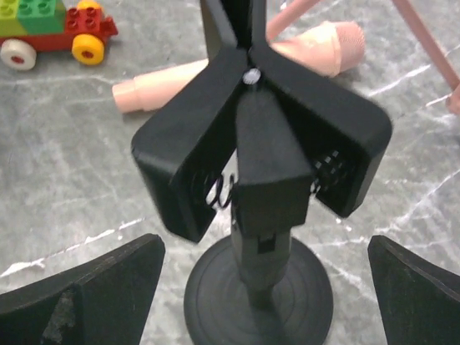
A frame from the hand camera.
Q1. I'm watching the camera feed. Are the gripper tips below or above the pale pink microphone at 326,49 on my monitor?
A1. Below.

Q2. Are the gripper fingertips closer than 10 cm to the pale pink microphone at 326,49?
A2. No.

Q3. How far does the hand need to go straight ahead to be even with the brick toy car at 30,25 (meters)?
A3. About 0.248 m.

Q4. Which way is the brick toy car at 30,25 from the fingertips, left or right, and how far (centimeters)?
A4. Left by 22.0 cm.

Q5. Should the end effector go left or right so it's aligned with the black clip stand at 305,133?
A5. Right.

